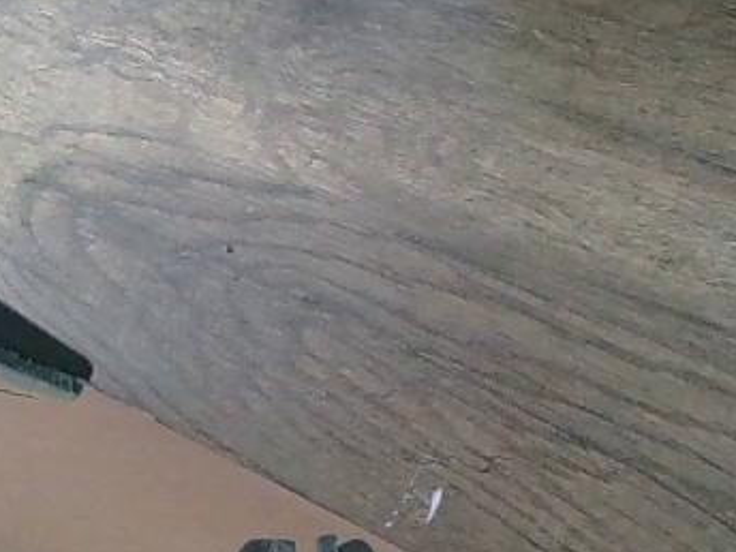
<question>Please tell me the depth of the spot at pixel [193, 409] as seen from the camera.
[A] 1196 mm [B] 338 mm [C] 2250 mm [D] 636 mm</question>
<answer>B</answer>
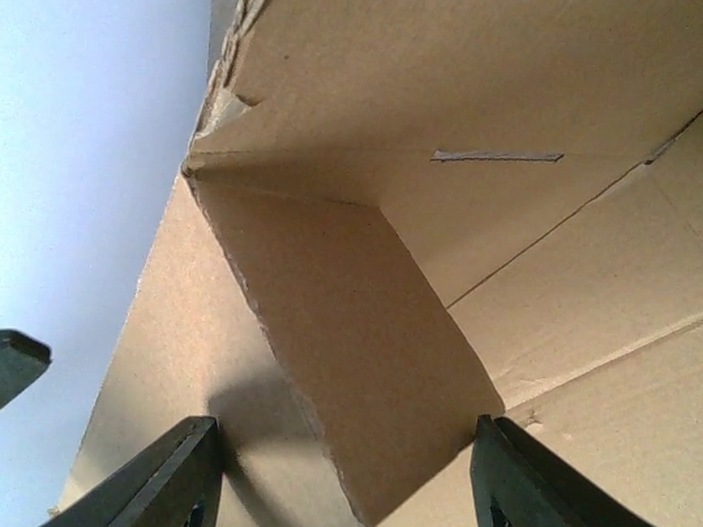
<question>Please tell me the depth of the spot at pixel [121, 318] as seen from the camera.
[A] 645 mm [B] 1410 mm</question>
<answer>A</answer>
